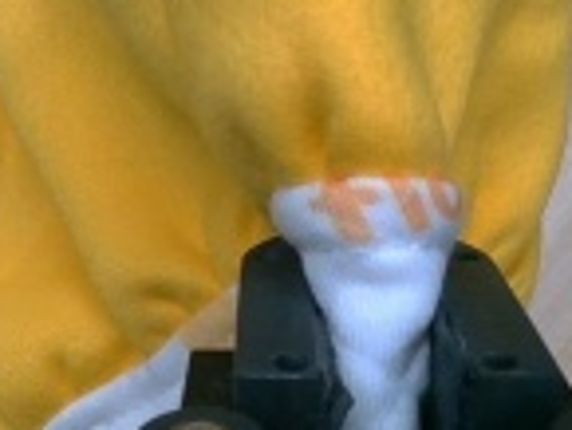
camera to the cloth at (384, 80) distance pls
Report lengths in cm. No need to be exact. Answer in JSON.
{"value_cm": 8}

